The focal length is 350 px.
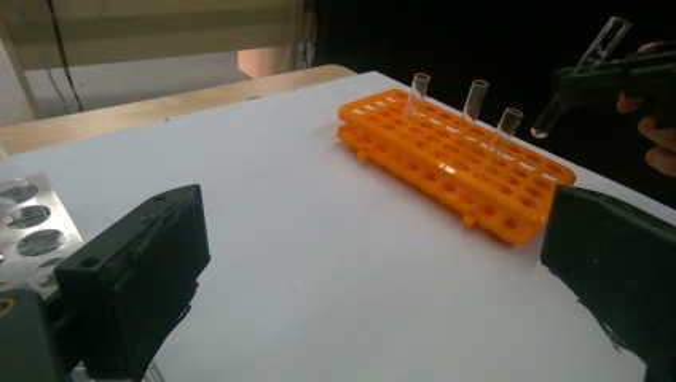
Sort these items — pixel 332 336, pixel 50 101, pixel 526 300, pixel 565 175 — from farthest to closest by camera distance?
1. pixel 50 101
2. pixel 565 175
3. pixel 526 300
4. pixel 332 336

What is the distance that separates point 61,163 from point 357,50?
1.30 metres

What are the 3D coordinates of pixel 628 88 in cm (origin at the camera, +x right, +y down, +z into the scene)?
(21.6, -7.6, 25.4)

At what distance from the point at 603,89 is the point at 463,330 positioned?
0.21 meters

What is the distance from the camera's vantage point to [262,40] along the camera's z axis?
1.74m

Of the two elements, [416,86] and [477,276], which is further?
[416,86]

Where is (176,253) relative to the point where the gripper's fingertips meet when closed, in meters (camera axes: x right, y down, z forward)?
(-0.045, 0.012, -0.036)

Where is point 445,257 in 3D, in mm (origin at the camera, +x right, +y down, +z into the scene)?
(96, 59, 307)

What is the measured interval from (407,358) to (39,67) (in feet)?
5.16

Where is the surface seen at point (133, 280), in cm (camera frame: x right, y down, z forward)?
(-3.7, 1.6, 6.3)

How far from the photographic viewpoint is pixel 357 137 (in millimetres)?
410

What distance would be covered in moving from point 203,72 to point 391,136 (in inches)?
83.71

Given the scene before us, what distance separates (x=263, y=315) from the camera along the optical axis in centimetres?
23.8

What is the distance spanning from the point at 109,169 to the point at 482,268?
1.185 ft

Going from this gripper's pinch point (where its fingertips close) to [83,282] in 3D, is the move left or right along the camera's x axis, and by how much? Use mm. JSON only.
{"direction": "left", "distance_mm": 51}

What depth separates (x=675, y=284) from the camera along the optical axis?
63mm

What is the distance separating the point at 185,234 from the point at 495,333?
249 mm

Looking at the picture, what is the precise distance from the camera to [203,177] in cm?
34.5

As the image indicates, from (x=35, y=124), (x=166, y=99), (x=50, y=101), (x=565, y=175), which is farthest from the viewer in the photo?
(x=50, y=101)

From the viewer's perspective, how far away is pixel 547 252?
0.300ft

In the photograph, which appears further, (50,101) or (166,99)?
(50,101)

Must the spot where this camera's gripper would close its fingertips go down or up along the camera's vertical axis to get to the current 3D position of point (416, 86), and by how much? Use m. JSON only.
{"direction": "up", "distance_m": 0.101}

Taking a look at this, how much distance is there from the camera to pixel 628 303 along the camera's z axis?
7.0 cm

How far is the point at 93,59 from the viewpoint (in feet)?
4.28

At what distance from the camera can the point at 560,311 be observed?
0.28m

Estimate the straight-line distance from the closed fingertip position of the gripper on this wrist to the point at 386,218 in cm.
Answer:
22.9
